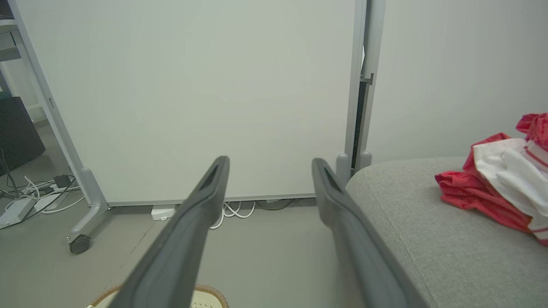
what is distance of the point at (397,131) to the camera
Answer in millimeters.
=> 693 mm
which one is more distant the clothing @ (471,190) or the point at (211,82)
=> The point at (211,82)
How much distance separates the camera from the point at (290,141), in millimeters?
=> 707 mm
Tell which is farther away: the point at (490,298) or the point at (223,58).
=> The point at (223,58)
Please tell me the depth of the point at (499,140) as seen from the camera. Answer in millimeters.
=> 265 mm
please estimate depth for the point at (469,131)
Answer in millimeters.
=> 678 mm
